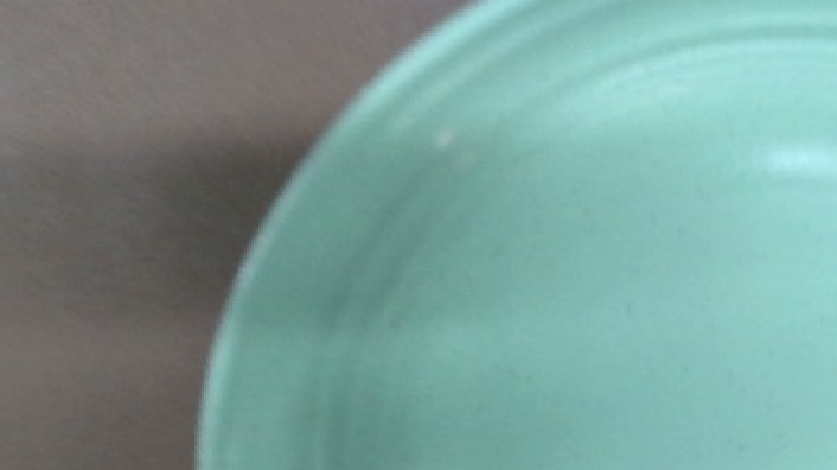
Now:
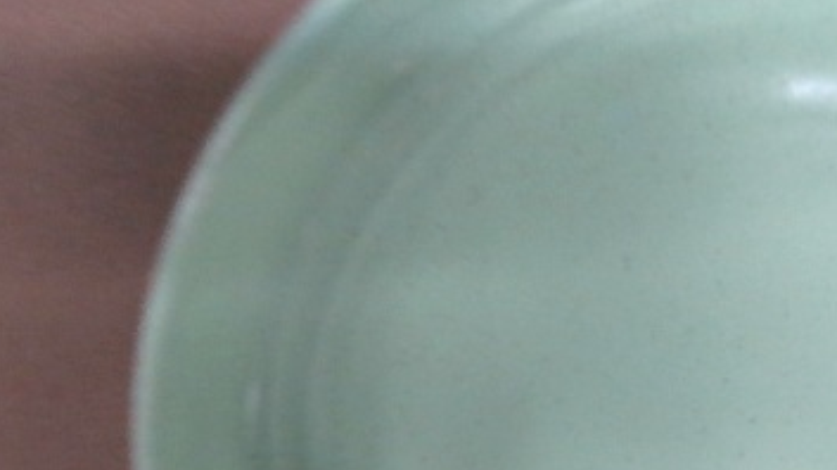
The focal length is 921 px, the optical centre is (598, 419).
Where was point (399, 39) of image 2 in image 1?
[436, 119]
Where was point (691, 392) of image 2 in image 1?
[686, 423]
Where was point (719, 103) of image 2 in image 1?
[708, 171]
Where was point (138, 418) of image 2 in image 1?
[203, 441]
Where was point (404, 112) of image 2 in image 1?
[438, 179]
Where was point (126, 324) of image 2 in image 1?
[188, 362]
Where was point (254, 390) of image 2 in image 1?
[302, 419]
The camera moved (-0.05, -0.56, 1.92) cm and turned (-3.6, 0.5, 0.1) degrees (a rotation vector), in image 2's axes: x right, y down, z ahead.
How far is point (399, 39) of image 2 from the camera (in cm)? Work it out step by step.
In image 1: (436, 119)
Lens distortion: small
Without the rotation = (436, 119) rotated by (3.6, -0.5, -0.1) degrees = (423, 53)
Disparity in x = 423 - 399 = 24 px
Pixels from centre = 423 - 598 = -175 px
Depth = (focal length * move right - pixels from centre * move ahead) / disparity = (921 * (-0.05) - (-175) * 1.92) / 24 = (-46.05 - (-336)) / 24 = 289.95 / 24 = 12.1 cm
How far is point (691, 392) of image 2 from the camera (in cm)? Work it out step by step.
In image 1: (686, 423)
Lens distortion: small
Without the rotation = (686, 423) rotated by (3.6, -0.5, -0.1) degrees = (678, 365)
Disparity in y = 365 - 392 = -27 px
Pixels from centre = 365 - 419 = -54 px
Depth = (focal length * move down - pixels from centre * move ahead) / disparity = (921 * (-0.56) - (-54) * 1.92) / (-27) = (-515.76 - (-103.68)) / (-27) = -412.08 / (-27) = 15.3 cm
